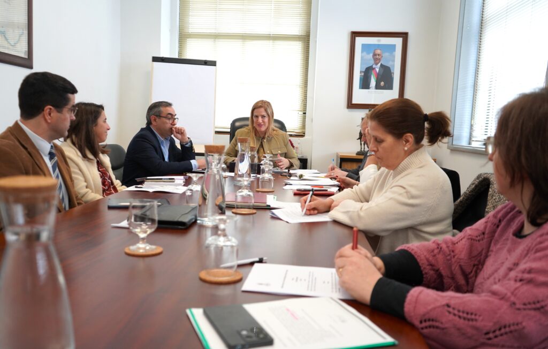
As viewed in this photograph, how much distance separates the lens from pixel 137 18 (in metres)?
4.88

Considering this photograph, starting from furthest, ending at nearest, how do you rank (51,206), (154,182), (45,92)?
1. (154,182)
2. (45,92)
3. (51,206)

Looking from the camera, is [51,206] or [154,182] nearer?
[51,206]

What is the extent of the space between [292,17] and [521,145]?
4.85 metres

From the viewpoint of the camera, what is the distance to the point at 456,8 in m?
4.25

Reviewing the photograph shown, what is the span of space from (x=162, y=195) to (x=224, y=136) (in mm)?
3375

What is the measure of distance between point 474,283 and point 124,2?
494cm

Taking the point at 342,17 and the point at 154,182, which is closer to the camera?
the point at 154,182

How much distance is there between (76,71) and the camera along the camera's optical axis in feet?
13.0

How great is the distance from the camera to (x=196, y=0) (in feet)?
17.5

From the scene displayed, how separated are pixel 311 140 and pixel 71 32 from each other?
9.12 feet

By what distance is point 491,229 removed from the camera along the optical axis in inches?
41.6

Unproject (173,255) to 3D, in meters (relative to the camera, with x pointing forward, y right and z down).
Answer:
(1.09, -0.26, 0.21)

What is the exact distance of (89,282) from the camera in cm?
88

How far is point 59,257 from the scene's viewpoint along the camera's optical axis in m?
1.04

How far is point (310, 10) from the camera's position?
17.3ft

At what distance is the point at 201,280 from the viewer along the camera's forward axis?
920 millimetres

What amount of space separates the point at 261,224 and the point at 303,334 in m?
0.82

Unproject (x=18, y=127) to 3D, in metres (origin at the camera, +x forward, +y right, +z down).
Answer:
(1.85, -1.11, -0.21)

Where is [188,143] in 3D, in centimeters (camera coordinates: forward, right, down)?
(364, -73, -26)

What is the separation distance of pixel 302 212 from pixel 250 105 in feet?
12.7

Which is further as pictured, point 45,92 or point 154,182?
point 154,182

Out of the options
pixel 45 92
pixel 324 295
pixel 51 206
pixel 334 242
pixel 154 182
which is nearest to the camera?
pixel 51 206
